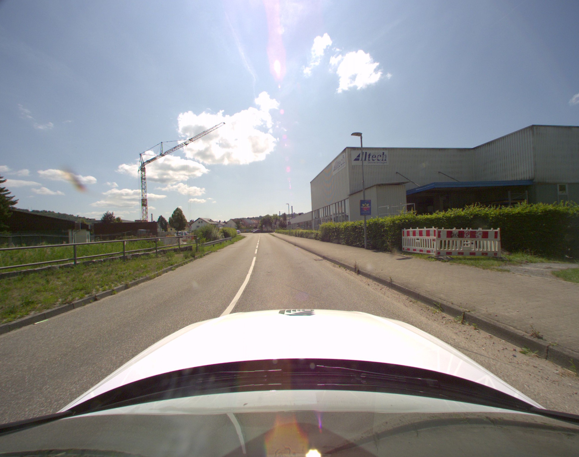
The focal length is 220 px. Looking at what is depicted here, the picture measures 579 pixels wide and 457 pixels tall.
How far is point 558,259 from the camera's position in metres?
8.21

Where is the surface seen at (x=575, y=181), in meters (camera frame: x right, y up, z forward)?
(25.20, 4.03, 19.33)

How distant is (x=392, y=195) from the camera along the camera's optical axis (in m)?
16.8

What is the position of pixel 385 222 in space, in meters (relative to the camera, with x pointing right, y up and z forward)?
(4.59, 0.23, 10.85)

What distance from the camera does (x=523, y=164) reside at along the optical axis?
1955 centimetres

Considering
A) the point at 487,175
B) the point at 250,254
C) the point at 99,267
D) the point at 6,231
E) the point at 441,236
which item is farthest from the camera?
the point at 6,231

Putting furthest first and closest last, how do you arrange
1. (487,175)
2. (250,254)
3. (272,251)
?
(487,175) → (272,251) → (250,254)

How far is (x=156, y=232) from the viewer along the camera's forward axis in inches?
2198

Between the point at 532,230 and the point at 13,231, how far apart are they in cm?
5736

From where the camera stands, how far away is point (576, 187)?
19.4 metres

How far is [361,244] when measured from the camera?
1332cm

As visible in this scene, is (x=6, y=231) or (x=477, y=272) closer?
(x=477, y=272)

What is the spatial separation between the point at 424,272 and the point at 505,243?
6.65m

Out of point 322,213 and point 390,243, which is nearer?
point 390,243

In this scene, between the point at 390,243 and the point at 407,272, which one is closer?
the point at 407,272

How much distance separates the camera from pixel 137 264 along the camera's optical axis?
9.14 meters

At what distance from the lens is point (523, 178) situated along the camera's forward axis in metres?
19.6

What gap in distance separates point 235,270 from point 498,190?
27066 millimetres

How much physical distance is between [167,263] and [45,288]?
4359 millimetres

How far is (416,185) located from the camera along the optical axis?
22788 millimetres

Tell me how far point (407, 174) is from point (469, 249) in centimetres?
1616

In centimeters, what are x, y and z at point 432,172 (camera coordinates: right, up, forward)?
(1481, 580, 2310)

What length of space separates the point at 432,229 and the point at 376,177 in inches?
538
